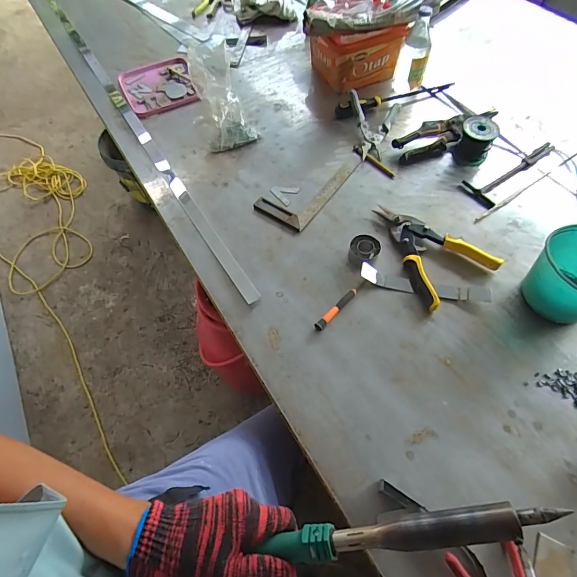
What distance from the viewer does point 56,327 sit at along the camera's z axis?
1.465 metres

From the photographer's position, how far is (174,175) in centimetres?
80.0

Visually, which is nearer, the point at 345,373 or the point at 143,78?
the point at 345,373

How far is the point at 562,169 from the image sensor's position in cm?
77.5

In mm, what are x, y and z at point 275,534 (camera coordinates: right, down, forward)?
(-11, 215, 325)

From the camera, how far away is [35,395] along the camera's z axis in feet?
4.446

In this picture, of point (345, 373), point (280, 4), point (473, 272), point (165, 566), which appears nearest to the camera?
point (165, 566)

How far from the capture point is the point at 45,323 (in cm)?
147.7

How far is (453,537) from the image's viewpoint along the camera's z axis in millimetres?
277

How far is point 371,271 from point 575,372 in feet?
1.117

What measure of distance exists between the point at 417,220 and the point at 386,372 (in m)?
0.300

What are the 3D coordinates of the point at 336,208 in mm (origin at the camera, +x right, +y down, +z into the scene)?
(96, -160, 739)

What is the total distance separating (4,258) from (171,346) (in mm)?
884

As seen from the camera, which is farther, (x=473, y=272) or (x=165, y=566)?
(x=473, y=272)

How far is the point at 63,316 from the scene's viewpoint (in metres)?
1.490

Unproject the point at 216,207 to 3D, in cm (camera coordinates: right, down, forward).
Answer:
(-14.6, -16.5, 75.8)

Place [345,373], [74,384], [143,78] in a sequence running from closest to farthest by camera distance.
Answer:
[345,373] → [143,78] → [74,384]

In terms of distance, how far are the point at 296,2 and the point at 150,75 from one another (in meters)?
0.538

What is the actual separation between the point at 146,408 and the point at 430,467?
1.079 m

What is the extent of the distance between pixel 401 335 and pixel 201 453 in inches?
13.94

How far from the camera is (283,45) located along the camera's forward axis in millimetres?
1091

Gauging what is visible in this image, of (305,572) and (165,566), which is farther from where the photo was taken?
(305,572)

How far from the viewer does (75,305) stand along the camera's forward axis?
4.953 ft
